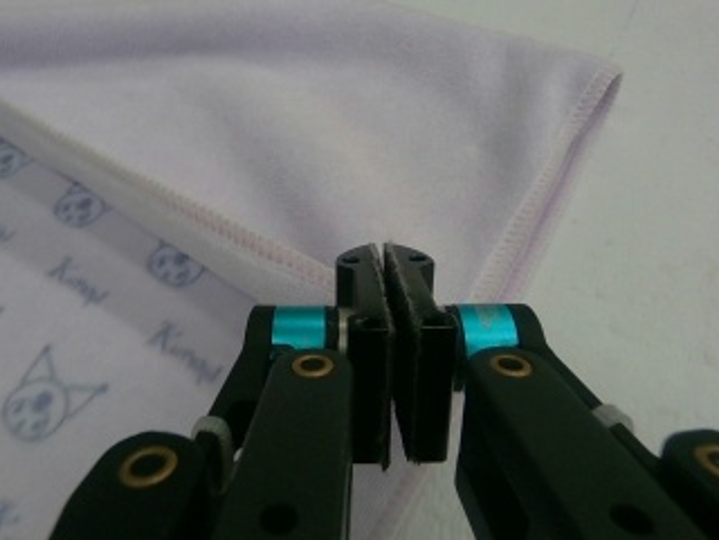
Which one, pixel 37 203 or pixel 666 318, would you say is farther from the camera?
pixel 37 203

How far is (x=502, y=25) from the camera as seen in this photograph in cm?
23.7

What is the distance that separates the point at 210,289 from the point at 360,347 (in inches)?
3.53

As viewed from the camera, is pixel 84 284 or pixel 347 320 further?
pixel 84 284

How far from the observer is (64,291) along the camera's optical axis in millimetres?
160

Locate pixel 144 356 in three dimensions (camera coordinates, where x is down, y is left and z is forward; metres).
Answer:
(0.026, 0.065, 0.143)

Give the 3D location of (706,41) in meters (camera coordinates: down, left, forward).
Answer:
(-0.100, -0.151, 0.222)

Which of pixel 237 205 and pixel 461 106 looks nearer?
pixel 237 205

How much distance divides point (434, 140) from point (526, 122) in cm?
3.5

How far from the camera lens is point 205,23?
217 mm

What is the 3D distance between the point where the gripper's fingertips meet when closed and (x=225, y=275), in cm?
6.1

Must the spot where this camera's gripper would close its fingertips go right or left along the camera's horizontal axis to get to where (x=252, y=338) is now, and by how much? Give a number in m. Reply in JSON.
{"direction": "left", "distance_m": 0.020}

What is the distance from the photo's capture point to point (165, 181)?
0.182m

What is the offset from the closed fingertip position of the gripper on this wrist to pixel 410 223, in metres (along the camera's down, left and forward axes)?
(-0.022, -0.015, 0.057)

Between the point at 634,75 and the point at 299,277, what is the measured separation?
0.570ft

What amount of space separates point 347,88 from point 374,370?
15.7 centimetres

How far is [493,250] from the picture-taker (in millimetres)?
159

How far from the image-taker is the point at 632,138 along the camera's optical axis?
190 millimetres

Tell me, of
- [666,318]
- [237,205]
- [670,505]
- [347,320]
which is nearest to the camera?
[670,505]

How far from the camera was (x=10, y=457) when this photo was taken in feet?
0.427

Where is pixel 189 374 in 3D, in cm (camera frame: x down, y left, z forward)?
(2.8, 4.6, 13.0)

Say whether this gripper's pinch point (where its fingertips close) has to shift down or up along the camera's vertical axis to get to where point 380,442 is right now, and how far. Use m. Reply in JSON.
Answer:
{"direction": "down", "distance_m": 0.023}

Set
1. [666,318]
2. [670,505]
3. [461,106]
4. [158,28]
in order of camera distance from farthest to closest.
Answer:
[158,28] > [461,106] > [666,318] > [670,505]

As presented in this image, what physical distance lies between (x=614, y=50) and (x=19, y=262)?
259mm

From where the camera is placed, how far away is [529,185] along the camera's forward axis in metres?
0.175

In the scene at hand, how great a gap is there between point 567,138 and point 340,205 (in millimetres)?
88

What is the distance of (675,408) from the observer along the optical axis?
13.2cm
